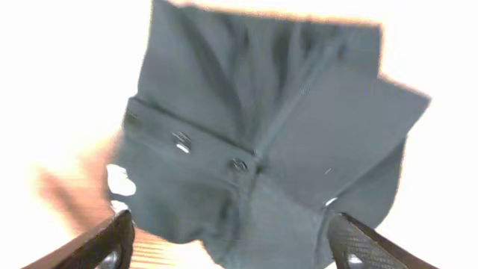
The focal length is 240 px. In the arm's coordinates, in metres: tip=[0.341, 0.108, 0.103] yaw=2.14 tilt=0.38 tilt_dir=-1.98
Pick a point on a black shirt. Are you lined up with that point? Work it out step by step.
Black shirt: at (254, 128)
Going straight down, the gripper lands at: (265, 161)
Offset right in the image ≈ -0.011 m
Offset up in the image ≈ 0.027 m
Image right, in the arm's axes = (cos(yaw), sin(yaw)) = (cos(2.14), sin(2.14)) = (-0.539, 0.842)
Image up, in the arm's axes = (-sin(yaw), cos(yaw)) = (-0.842, -0.539)
Move = offset right × image right + offset up × image up = -0.011 × (-0.539, 0.842) + 0.027 × (-0.842, -0.539) = (-0.017, -0.024) m
Target = tip + move = (0.341, 0.108) + (-0.017, -0.024) = (0.324, 0.084) m
Length of the move = √((-0.017)² + (-0.024)²) = 0.029 m
Lined up (within 0.02 m)? 0.029 ≥ 0.02, so no
